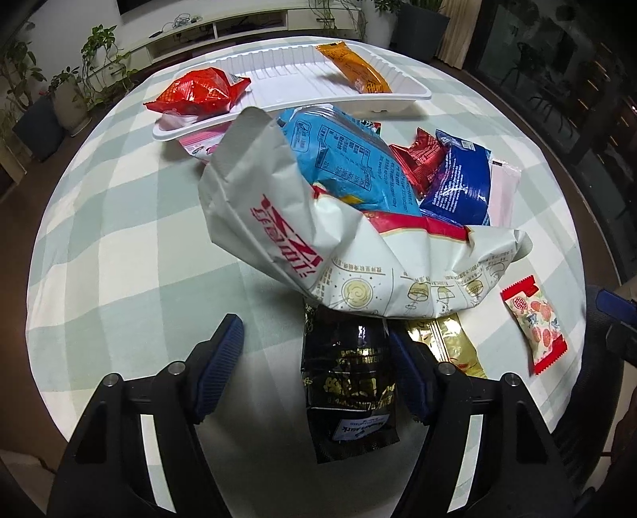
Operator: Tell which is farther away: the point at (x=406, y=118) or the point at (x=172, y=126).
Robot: point at (x=406, y=118)
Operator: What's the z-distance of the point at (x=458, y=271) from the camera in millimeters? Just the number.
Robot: 94
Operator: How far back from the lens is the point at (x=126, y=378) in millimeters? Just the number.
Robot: 97
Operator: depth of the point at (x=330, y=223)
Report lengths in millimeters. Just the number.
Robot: 68
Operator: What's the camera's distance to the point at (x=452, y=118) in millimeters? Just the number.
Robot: 218
